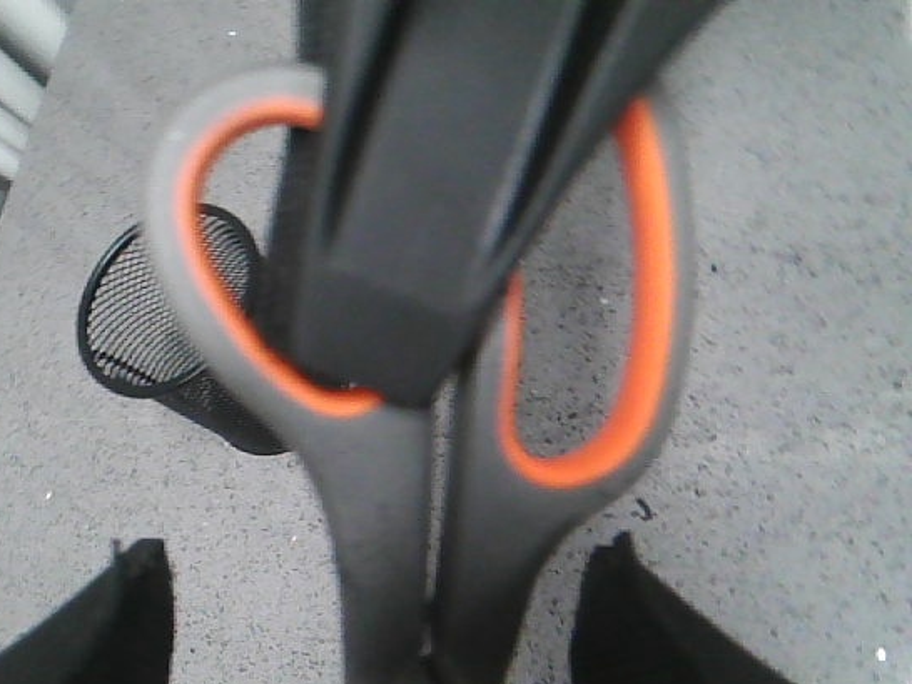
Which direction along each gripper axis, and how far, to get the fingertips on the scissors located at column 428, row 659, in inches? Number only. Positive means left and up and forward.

[-0.3, -0.5, +0.1]

